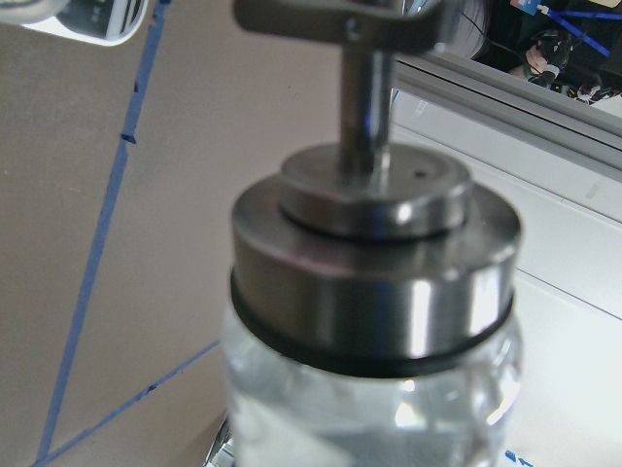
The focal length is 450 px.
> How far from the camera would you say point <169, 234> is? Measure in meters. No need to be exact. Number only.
0.35
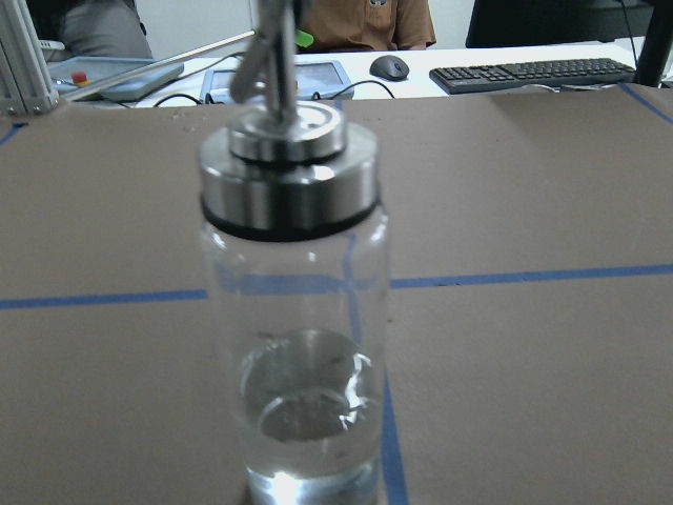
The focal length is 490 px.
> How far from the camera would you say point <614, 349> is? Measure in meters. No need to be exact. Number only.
0.29
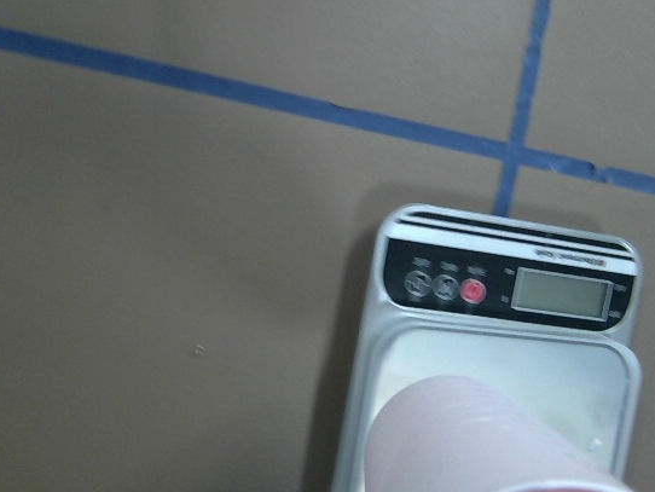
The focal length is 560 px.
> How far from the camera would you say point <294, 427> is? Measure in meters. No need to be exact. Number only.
0.29
